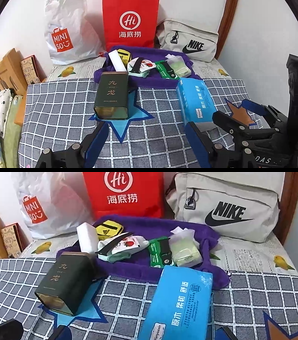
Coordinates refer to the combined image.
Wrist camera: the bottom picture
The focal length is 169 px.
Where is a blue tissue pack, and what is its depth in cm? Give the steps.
Position in the image: (176, 314)
Edge pixels: (148, 310), (207, 323)
Size in pixels = √((207 - 148)² + (323 - 310)²) = 60 px
Real size ≈ 8.3 cm
Depth = focal length · real size / size in pixels = 169 · 8.3 / 60 = 23.4 cm
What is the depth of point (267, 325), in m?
0.24
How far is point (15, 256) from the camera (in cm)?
76.4
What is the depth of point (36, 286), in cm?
36.5
